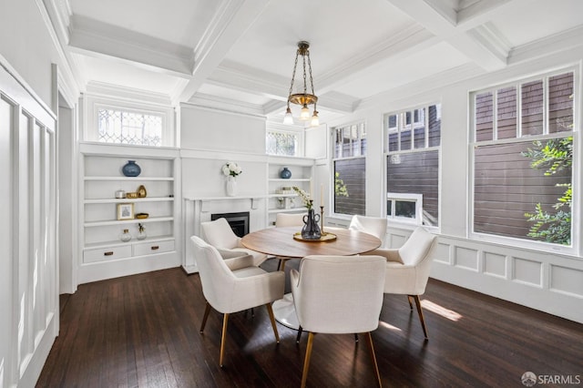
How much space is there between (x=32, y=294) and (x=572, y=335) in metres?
4.23

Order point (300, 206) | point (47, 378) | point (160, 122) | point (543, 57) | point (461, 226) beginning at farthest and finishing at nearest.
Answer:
point (300, 206) > point (160, 122) > point (461, 226) > point (543, 57) > point (47, 378)

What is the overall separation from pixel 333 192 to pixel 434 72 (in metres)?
2.68

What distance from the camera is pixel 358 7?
215 centimetres

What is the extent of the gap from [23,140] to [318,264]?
187 centimetres

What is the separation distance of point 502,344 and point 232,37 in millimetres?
3414

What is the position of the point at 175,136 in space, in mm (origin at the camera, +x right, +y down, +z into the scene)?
(-1896, -944, 4355)

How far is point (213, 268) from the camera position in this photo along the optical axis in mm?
1972

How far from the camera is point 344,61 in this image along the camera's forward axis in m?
3.07

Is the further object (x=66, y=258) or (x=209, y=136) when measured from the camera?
(x=209, y=136)

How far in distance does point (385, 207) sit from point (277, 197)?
205 centimetres

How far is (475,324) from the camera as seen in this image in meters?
2.52

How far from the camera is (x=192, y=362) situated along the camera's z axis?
6.50 feet

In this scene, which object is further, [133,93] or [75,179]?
[133,93]

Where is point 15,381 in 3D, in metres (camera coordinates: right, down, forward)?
(-1.45, 0.99, 1.40)

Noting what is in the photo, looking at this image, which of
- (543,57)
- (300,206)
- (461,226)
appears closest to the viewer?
(543,57)

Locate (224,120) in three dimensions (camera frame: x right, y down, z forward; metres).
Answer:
(-1.15, -1.26, 4.58)

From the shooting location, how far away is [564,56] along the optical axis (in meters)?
2.66

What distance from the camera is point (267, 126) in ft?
17.8

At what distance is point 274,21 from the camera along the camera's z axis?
2324 mm

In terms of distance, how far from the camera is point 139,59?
271 centimetres

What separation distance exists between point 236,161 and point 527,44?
4032 millimetres
